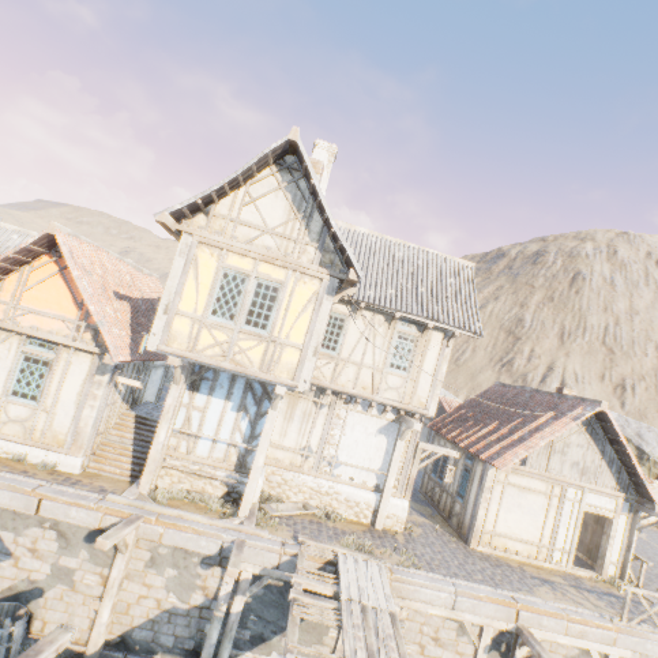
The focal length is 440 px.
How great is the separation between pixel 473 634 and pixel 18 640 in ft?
34.3

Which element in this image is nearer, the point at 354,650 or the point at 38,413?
the point at 354,650

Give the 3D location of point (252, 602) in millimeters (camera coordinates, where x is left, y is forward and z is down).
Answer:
(1837, 10881, 6663)

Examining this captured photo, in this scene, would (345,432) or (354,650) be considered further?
(345,432)

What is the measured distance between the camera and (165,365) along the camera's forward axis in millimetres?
18224

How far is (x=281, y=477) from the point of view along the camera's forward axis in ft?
47.5

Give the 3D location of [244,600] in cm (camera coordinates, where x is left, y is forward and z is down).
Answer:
(201, 1075, 651)

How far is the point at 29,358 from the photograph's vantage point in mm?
12469

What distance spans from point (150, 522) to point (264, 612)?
356 cm

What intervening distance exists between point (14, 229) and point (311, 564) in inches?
627

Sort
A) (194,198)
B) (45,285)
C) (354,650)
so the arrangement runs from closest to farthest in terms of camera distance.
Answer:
1. (354,650)
2. (194,198)
3. (45,285)

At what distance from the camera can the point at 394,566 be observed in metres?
11.8

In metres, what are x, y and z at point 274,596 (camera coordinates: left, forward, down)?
(1.31, 10.94, 6.55)

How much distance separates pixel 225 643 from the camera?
1068 cm

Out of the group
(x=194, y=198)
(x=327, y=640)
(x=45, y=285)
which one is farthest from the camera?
(x=45, y=285)

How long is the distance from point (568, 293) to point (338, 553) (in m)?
76.7

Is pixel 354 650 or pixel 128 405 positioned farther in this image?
pixel 128 405

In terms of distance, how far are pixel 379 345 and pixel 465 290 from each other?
4.08 meters

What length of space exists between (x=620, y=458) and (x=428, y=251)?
399 inches

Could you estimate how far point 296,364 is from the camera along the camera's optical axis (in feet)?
36.7

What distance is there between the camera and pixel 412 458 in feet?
49.5

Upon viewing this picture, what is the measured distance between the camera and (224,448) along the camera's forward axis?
1304 cm

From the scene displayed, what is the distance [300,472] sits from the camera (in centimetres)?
1470
